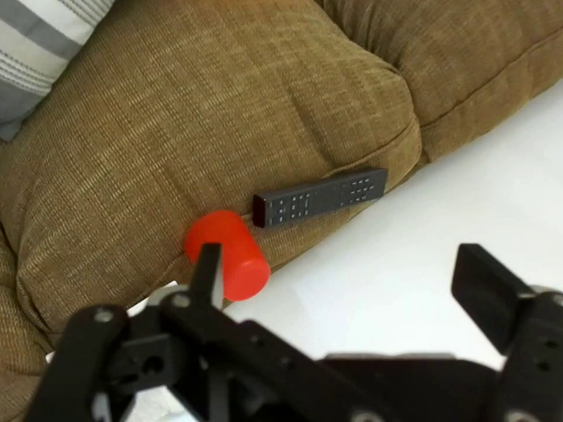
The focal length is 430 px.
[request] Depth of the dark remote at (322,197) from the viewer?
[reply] 20.6 inches
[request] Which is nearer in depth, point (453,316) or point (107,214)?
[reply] point (107,214)
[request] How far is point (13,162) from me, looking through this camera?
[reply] 19.1 inches
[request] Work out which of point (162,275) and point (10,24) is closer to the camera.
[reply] point (10,24)
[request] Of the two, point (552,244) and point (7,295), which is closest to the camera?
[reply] point (7,295)
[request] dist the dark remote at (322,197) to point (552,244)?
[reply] 17.1 inches
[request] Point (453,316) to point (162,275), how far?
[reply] 17.5 inches
